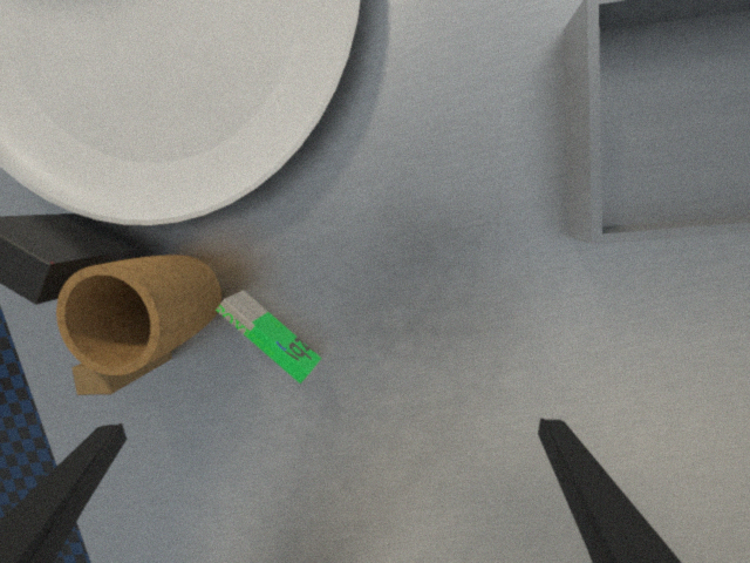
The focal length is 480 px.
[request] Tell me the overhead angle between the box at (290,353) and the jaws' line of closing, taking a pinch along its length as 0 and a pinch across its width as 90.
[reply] about 41°
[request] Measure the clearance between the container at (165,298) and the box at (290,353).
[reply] about 0.6 cm
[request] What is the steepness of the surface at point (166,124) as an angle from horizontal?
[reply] about 0°
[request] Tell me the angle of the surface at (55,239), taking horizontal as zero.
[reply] about 90°
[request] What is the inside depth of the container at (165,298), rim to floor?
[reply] about 6.0 cm
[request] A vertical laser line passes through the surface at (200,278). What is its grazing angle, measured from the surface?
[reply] about 5°
